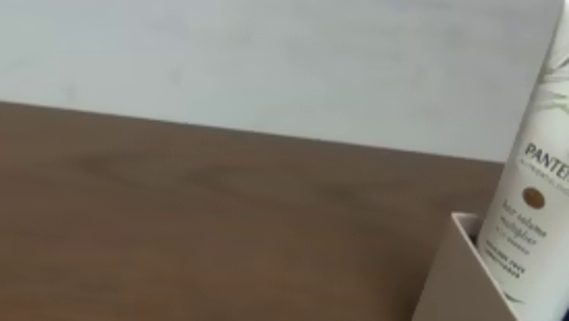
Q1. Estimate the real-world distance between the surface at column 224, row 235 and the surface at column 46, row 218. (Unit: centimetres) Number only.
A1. 12.0

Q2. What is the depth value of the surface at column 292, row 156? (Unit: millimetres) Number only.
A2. 598

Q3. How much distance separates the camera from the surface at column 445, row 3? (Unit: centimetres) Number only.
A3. 59.9

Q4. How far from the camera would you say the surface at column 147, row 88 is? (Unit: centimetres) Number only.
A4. 59.8

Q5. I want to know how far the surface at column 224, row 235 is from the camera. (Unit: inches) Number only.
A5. 18.3

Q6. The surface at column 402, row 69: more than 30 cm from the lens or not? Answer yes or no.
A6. yes

